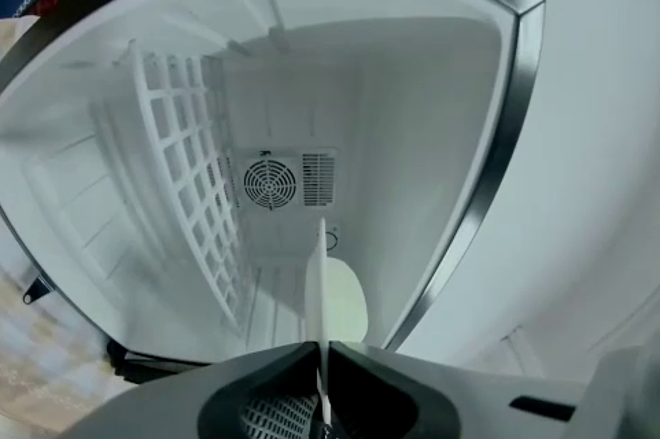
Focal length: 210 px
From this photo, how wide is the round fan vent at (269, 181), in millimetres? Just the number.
78
